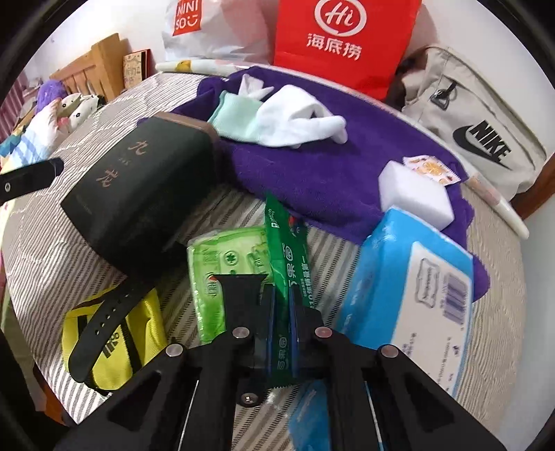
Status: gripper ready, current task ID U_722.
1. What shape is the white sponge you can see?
A rectangular block
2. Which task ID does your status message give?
U_722
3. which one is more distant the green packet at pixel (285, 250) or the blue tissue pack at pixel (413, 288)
The green packet.
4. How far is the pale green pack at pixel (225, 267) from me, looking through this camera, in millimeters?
Approximately 128 millimetres.
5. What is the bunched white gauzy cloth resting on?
It is resting on the purple cloth.
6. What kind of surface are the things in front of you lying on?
They are lying on a table covered with a striped cloth.
